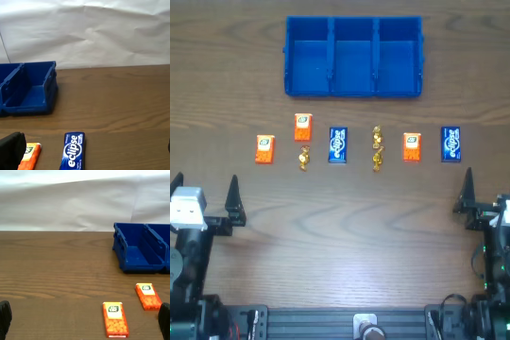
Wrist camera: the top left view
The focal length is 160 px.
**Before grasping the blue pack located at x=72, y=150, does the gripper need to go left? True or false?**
true

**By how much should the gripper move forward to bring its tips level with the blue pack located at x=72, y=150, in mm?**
about 105 mm

